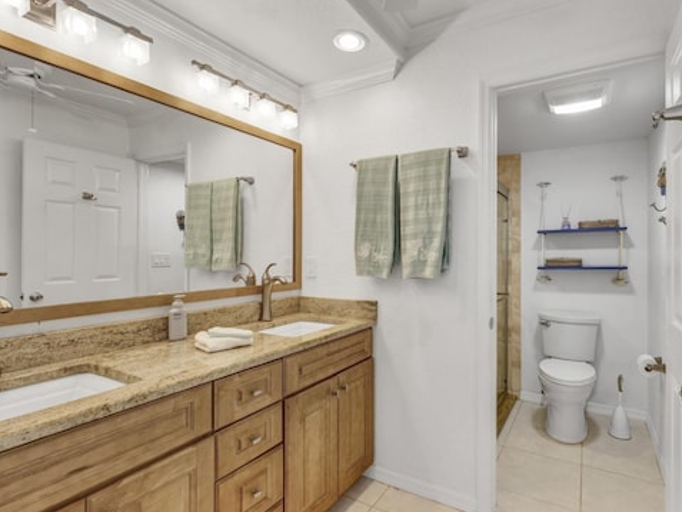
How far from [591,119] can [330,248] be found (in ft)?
5.87

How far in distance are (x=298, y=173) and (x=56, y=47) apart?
3.49 feet

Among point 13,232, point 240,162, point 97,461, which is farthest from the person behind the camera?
point 240,162

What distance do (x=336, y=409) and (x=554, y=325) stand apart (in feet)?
5.94

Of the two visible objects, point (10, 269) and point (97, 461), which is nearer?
point (97, 461)

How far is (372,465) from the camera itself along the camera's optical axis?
6.05 feet

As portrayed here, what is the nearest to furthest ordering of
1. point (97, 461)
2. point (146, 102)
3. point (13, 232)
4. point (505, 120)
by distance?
point (97, 461), point (13, 232), point (146, 102), point (505, 120)

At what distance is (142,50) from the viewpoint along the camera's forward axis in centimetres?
134

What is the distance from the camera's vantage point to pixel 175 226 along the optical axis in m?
1.56

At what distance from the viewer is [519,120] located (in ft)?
7.07

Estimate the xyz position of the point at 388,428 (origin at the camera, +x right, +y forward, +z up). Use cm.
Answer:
(25, 181, -86)

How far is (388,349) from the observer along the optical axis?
1.79 m

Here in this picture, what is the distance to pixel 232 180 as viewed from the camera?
69.7 inches

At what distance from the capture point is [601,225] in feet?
7.85

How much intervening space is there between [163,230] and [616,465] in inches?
99.0

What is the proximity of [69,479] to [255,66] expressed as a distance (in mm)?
1668

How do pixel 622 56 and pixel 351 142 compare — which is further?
pixel 351 142

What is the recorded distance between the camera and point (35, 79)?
1200 mm

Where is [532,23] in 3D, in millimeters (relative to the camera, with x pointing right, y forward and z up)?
(796, 1378, 960)

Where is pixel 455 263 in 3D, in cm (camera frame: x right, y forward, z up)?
(53, 159, -3)

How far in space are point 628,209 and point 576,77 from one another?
5.13ft

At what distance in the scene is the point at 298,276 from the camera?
2.07 meters

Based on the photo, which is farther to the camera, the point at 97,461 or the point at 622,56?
the point at 622,56
